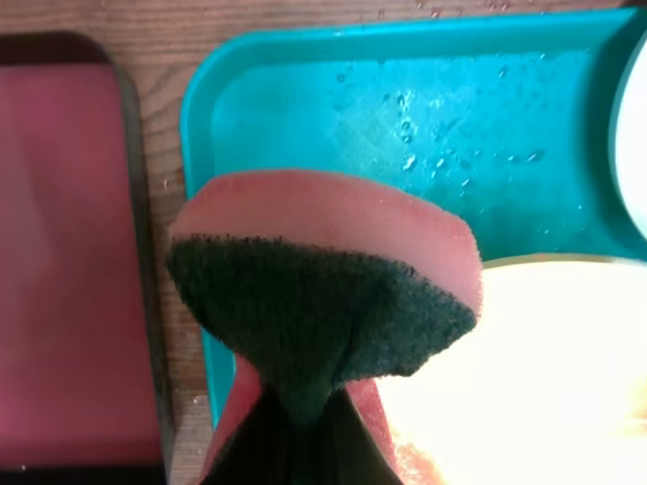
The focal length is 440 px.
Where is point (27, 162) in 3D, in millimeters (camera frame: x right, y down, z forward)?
(-170, -46, 243)

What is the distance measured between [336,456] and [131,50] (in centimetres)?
24.7

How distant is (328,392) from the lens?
0.075 meters

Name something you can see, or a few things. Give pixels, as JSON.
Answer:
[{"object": "sponge", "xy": [322, 291]}]

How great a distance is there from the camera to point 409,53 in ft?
0.787

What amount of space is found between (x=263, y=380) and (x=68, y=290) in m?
0.235

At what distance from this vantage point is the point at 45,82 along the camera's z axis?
0.765 feet

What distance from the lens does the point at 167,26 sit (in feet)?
0.770

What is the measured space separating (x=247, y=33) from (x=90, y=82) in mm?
91

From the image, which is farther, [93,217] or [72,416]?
[72,416]

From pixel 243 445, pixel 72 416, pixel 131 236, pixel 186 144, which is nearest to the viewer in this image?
pixel 243 445

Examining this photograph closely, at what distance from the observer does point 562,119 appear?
252mm

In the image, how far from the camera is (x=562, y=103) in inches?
9.86

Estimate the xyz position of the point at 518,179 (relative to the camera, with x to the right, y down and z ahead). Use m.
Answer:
(0.113, -0.036, 0.259)

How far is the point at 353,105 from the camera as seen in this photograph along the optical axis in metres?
0.246

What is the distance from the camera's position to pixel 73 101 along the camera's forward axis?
0.237 meters

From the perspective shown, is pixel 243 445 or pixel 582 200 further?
pixel 582 200
